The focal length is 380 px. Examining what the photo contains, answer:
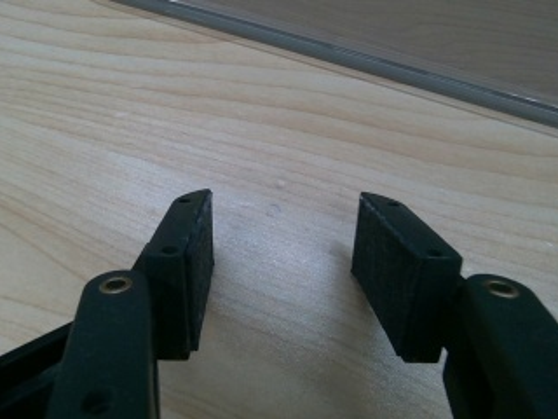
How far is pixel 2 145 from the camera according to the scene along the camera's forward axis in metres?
0.123

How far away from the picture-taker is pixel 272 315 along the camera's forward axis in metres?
0.101

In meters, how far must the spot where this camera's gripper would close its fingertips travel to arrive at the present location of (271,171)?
0.022

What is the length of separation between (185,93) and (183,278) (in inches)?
3.71

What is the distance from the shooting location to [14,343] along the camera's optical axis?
9.3 centimetres

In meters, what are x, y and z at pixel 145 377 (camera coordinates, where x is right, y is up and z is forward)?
(-0.017, -0.021, 0.046)

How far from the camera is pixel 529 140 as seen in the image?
13.8cm

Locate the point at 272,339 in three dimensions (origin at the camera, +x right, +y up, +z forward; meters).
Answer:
(-0.002, -0.034, 0.098)

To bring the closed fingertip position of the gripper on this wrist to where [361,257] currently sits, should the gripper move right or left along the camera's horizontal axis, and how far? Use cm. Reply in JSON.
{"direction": "right", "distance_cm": 1.9}

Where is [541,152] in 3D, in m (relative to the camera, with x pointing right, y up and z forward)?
(0.089, 0.019, 0.135)

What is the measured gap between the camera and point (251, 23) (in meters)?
0.160

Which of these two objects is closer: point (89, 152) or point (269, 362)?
point (269, 362)

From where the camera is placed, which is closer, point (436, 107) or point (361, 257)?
point (361, 257)

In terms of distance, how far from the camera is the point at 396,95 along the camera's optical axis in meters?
0.145

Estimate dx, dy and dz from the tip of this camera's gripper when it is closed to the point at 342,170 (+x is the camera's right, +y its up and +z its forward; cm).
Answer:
(1.9, 1.9, 1.4)

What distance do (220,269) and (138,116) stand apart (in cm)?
6.7

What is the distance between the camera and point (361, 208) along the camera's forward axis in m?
0.092

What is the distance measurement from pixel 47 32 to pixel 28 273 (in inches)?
4.34

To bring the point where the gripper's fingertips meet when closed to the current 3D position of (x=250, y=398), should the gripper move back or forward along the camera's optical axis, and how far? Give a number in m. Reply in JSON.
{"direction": "back", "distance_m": 0.022}

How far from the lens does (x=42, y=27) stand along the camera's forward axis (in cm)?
15.5

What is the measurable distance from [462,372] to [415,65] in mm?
121

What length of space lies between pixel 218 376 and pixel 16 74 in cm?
13.7

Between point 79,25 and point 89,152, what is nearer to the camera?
point 89,152

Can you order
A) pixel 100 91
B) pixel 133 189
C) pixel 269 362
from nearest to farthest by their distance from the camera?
pixel 269 362, pixel 133 189, pixel 100 91

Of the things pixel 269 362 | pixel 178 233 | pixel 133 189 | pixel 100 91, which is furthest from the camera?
pixel 100 91

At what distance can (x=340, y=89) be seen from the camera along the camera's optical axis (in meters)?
0.145
